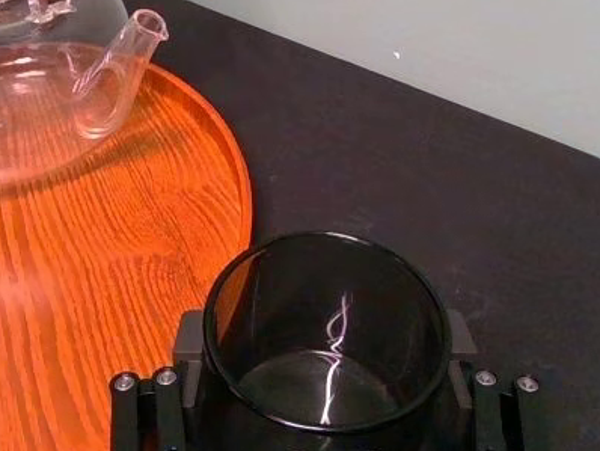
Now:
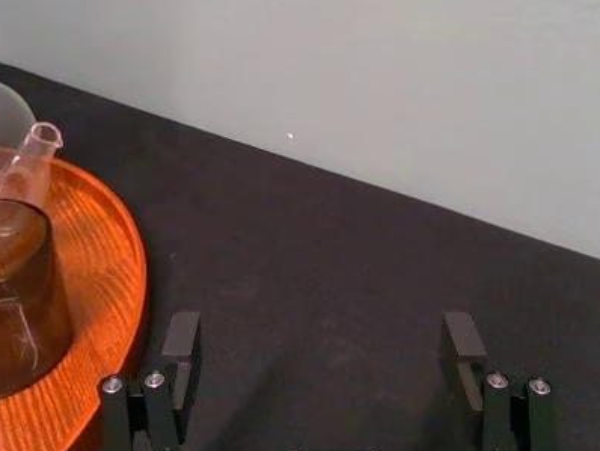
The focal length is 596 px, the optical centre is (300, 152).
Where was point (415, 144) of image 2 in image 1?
[552, 73]
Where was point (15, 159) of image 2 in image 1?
[108, 53]
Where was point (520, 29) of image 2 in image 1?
out of view
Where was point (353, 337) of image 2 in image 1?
[488, 289]
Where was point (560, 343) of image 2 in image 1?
out of view
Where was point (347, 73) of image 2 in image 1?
out of view
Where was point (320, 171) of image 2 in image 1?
[431, 97]
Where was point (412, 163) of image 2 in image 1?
[544, 96]
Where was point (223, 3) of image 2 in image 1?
out of view
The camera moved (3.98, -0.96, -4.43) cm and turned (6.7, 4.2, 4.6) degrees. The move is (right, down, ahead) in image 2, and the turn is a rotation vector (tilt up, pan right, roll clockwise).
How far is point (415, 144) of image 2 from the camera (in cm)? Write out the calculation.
In image 1: (552, 73)
Lens distortion: small
With the camera's turn undone = (552, 73) rotated by (-6.7, -4.2, -4.6) degrees = (496, 127)
Shift in x = 496 − 415 = 81 px
Pixels from centre = 496 − 300 = 196 px
Depth = (focal length × move right − pixels from centre × move ahead) / shift = (596 × 3.98 − 196 × (-4.43)) / 81 = (2372.08 − (-868.28)) / 81 = 3240.36 / 81 = 40.0 cm
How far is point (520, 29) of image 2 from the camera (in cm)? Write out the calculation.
In image 1: out of view, so can't triangulate
Depth ≈ 33.3 cm
